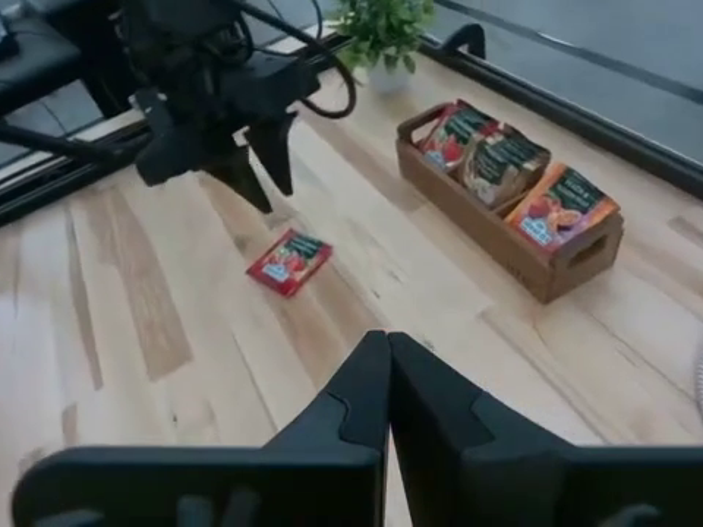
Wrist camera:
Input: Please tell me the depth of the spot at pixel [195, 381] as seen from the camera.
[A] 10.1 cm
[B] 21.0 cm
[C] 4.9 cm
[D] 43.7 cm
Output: D
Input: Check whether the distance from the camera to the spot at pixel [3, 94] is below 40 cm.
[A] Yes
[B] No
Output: B
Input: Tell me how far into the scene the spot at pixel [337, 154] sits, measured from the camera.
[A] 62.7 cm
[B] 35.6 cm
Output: A
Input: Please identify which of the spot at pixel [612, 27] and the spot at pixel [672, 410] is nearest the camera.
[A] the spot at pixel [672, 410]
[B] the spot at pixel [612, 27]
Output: A
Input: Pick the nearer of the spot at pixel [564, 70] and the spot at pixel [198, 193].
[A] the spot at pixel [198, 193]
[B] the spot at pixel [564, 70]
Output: A
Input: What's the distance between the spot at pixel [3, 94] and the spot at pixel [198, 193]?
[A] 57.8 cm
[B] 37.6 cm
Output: A
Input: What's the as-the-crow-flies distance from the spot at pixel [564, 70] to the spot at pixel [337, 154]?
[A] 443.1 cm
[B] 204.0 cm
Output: B
